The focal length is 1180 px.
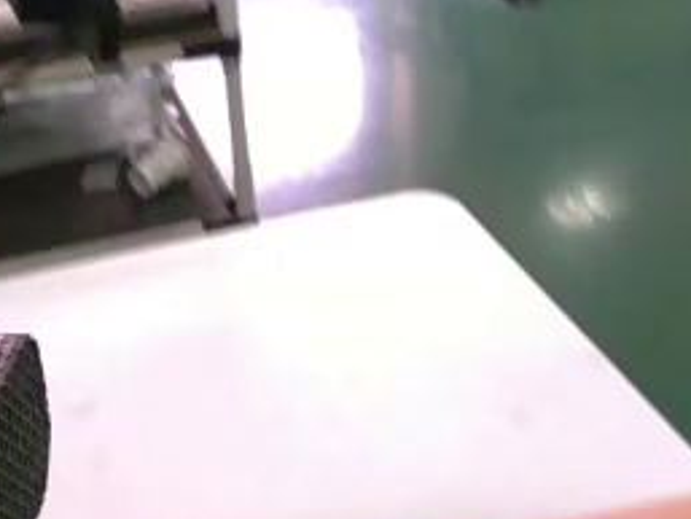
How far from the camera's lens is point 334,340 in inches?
41.63

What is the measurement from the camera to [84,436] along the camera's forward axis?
958mm

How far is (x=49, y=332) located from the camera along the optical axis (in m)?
1.08

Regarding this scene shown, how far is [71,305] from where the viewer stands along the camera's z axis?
111.9cm

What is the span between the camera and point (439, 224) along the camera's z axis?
48.00 inches

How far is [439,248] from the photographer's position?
1179mm

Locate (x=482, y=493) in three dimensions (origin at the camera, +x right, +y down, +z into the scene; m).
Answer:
(0.105, 0.179, 0.890)

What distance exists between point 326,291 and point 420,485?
0.28 m

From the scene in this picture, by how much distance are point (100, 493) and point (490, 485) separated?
0.987ft

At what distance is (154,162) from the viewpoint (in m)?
2.00

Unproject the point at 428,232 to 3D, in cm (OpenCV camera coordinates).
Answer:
(8.5, -2.7, 120.6)

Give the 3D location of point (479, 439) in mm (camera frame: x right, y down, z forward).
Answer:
(108, 145, 941)

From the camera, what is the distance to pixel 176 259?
3.876ft

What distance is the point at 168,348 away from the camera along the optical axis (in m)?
1.05
